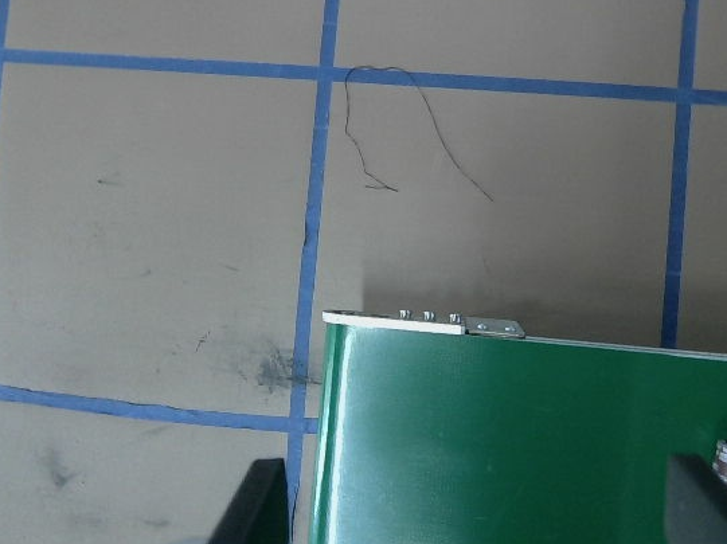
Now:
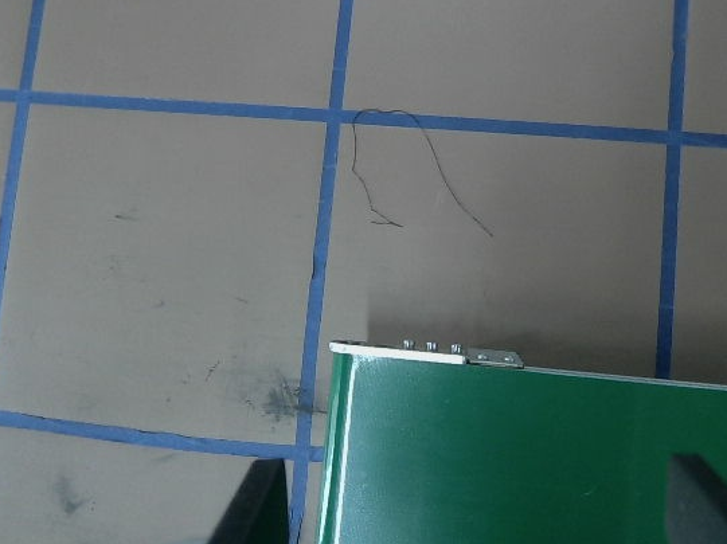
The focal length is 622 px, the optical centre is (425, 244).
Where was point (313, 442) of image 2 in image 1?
[308, 414]
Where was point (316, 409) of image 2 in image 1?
[310, 379]
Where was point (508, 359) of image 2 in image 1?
[509, 329]
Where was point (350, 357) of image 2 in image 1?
[344, 328]
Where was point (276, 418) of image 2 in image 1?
[269, 389]
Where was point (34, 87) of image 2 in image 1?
[7, 45]
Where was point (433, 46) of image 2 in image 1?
out of view
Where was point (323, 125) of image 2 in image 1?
[313, 84]
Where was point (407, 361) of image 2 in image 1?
[404, 332]
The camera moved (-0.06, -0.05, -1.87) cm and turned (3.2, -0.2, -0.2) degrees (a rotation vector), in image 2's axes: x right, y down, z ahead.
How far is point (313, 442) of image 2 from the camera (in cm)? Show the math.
In image 1: (308, 414)
Lens distortion: small
Without the rotation = (308, 414) rotated by (-3.2, 0.2, 0.2) degrees = (308, 451)
Disparity in y = 451 - 442 = 9 px, too small to triangulate
Depth: about 43.3 cm
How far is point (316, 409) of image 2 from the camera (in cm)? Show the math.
In image 1: (310, 379)
Lens distortion: small
Without the rotation = (310, 379) rotated by (-3.2, 0.2, 0.2) degrees = (310, 415)
Disparity in x = 310 - 316 = -6 px, too small to triangulate
Depth: about 43.5 cm
